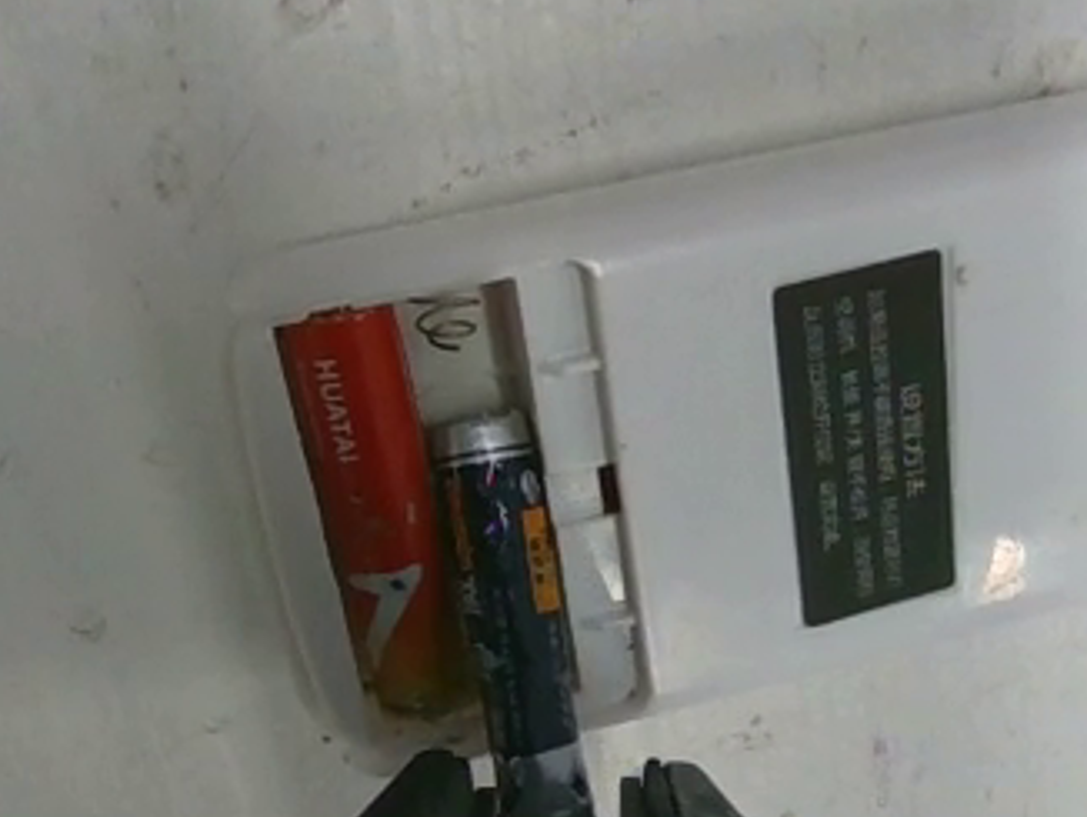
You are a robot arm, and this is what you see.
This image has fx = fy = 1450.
To fit around the reddish battery at x=351, y=485, the fingers should spread 1.1 centimeters.
The z-distance from the camera to the remote control at x=1078, y=368 is 14.4 centimeters.
From the viewpoint of this photo, the dark battery at x=521, y=618 is 13.9 centimeters away.
